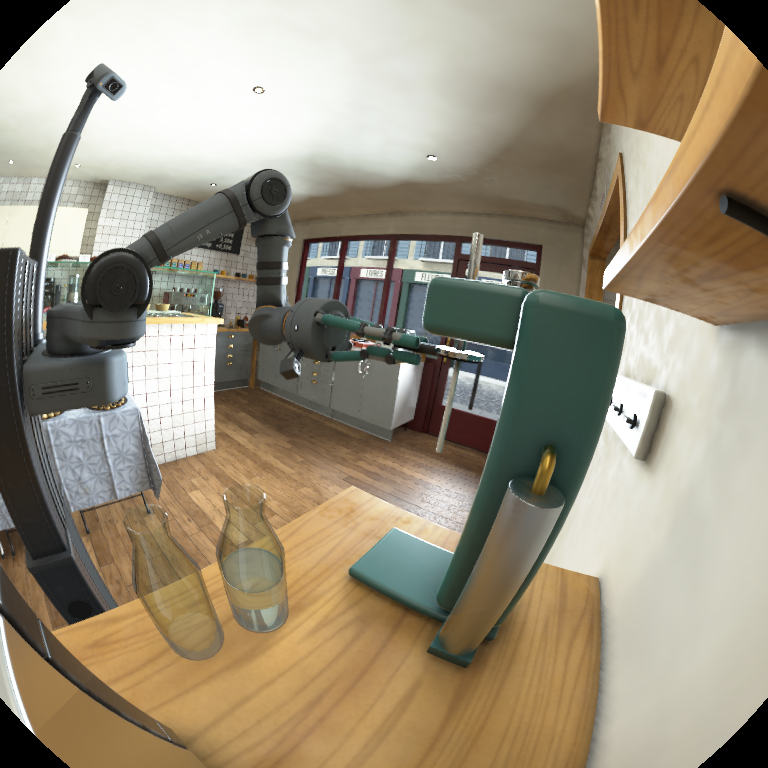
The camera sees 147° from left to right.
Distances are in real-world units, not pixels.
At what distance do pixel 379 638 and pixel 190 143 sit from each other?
10.642ft

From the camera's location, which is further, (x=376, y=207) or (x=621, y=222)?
(x=376, y=207)

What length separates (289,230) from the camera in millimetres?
465

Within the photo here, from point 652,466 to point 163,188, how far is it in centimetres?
468.0

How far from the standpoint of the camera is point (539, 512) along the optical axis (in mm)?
206

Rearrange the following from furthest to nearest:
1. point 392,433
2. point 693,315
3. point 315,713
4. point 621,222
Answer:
point 392,433
point 621,222
point 693,315
point 315,713

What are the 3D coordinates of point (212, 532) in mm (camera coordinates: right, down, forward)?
(-1001, 867, 1395)

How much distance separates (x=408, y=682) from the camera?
9.06 inches

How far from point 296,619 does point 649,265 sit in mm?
569

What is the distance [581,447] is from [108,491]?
1932 mm

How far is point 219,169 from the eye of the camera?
2.223 m

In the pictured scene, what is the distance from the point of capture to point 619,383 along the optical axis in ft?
2.101

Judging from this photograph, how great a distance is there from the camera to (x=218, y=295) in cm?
368.5

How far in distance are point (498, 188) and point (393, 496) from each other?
283.3 cm

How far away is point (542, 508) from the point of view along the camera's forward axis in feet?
0.671

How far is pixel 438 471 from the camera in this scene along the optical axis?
2684mm

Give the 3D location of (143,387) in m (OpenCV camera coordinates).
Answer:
(-1.716, 0.025, 1.650)

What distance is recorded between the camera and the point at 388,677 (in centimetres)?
23.6

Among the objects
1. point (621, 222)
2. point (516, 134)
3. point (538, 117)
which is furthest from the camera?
point (516, 134)

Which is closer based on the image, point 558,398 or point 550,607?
point 558,398

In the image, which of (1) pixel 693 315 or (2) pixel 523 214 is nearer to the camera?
(1) pixel 693 315

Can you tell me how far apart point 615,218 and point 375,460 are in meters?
2.658

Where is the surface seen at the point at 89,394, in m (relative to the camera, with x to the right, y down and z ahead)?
(-0.457, 0.016, 0.302)
